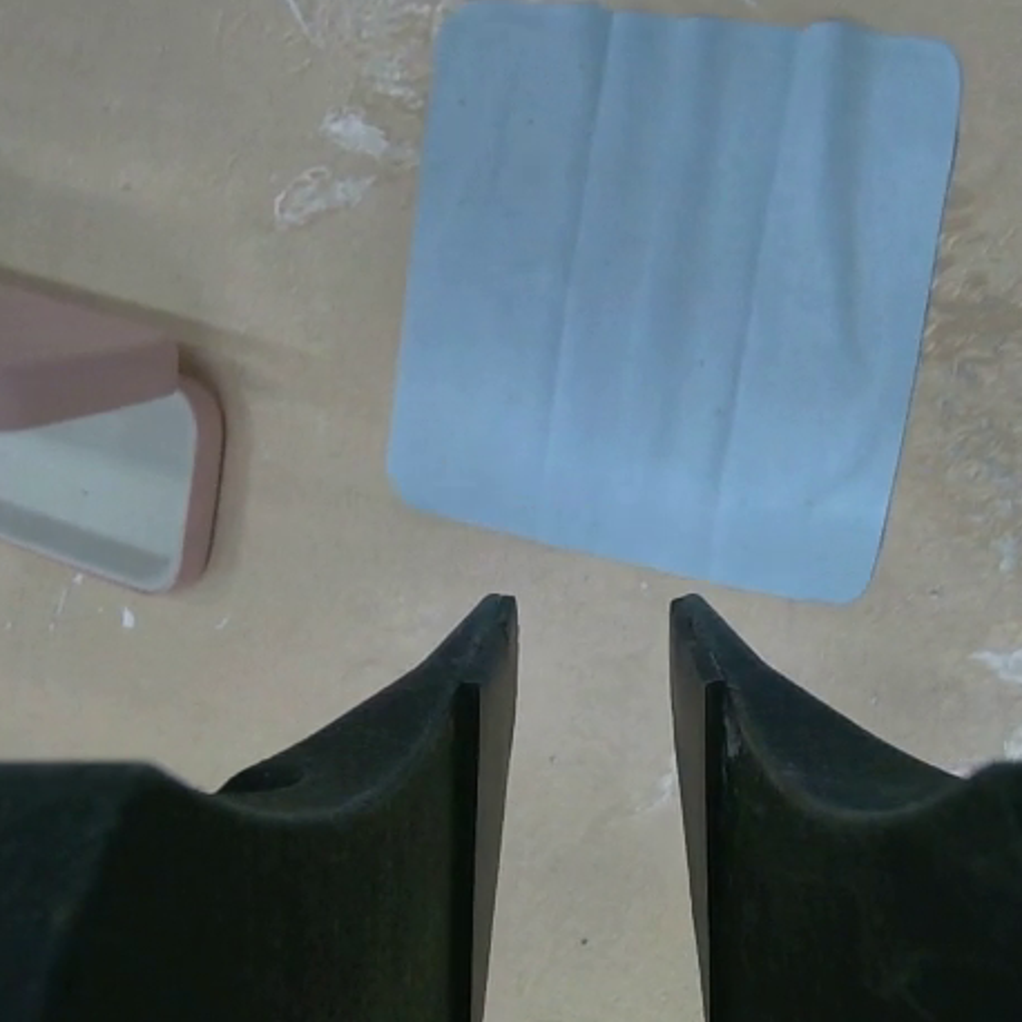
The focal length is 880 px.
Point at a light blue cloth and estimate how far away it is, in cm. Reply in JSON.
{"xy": [681, 213], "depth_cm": 21.9}
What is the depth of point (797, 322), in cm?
21.6
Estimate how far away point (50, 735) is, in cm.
31.1
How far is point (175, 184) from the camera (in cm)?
25.6
